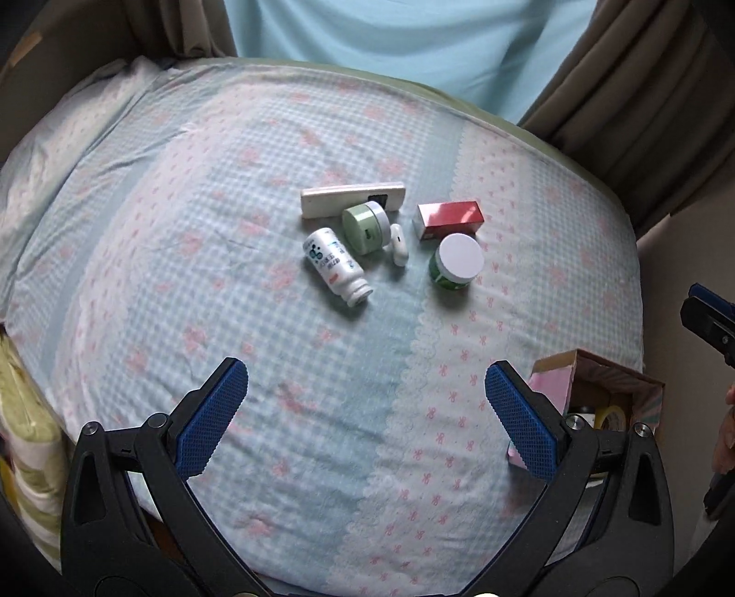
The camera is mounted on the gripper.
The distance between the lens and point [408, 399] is 36 cm.
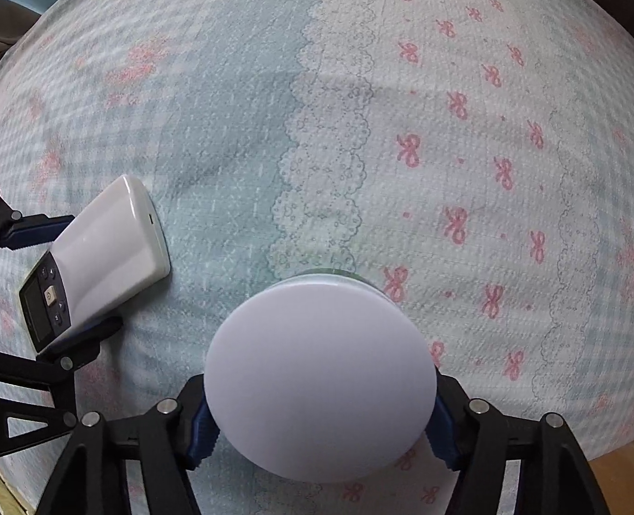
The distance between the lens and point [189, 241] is 12 cm.
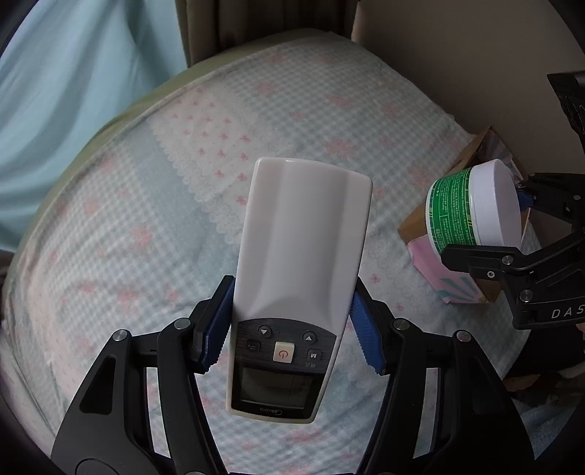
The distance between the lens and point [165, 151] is 39 cm.
